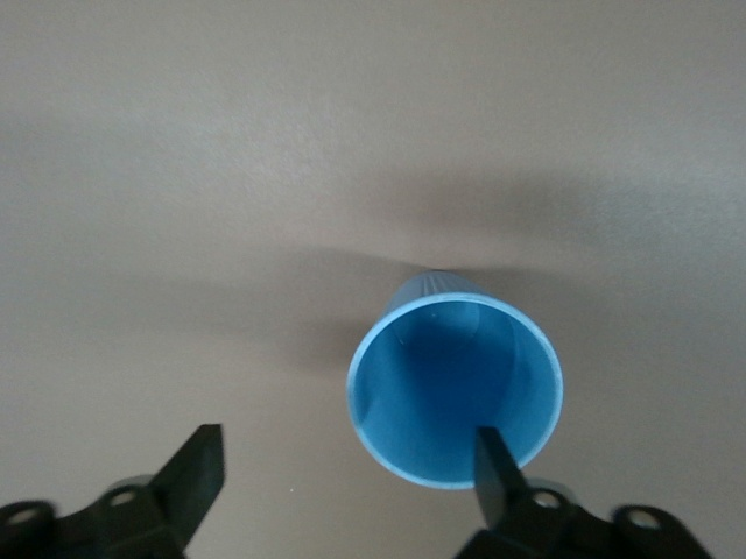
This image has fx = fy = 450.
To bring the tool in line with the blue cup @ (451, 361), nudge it right.
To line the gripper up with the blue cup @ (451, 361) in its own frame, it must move 0.9 centimeters up.
